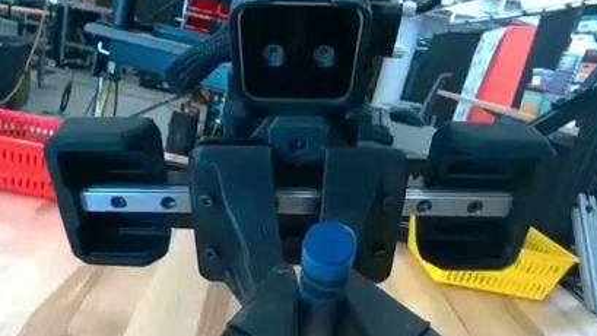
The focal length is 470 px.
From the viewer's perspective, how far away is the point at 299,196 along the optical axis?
7.09 inches

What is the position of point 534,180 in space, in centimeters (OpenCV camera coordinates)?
(8.9, 0.5, 18.2)

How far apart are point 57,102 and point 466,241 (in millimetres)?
4398

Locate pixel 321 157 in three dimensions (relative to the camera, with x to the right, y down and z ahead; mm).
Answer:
(9, -4, 183)

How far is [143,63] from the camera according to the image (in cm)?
96.4

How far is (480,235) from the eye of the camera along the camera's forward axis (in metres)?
0.206

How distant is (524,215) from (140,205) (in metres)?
0.151

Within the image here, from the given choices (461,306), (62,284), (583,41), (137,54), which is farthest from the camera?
(583,41)

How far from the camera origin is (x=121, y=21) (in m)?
1.010

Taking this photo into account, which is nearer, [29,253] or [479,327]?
[29,253]

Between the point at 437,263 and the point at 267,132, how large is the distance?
8.9cm

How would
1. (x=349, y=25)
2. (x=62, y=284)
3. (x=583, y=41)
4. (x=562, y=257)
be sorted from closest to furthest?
1. (x=349, y=25)
2. (x=62, y=284)
3. (x=562, y=257)
4. (x=583, y=41)

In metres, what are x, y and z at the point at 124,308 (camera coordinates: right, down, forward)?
(-0.120, 0.097, 0.312)

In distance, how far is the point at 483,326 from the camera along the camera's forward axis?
1.371ft

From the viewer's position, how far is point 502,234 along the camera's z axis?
7.82 inches

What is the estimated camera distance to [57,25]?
4.812 meters

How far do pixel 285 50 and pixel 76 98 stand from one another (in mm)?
4655

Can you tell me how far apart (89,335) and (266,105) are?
0.193 meters

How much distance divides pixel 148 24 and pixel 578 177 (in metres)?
0.907

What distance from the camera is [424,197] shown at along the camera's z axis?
0.187 m

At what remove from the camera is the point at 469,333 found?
39.9 cm

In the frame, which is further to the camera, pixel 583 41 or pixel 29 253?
pixel 583 41

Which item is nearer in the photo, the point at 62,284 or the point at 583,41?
the point at 62,284
